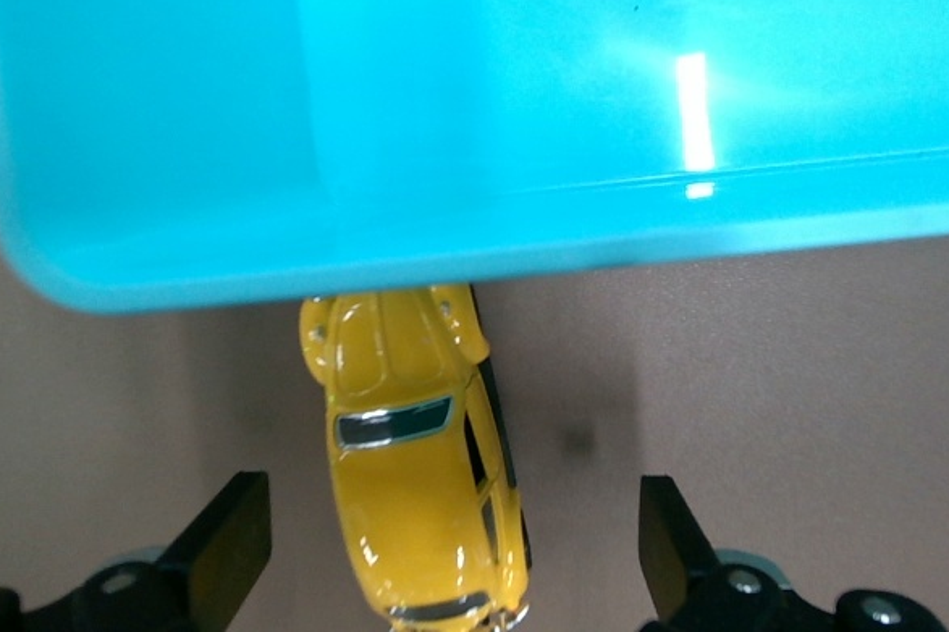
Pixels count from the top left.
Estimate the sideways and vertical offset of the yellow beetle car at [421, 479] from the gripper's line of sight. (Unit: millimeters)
7 left and 12 up
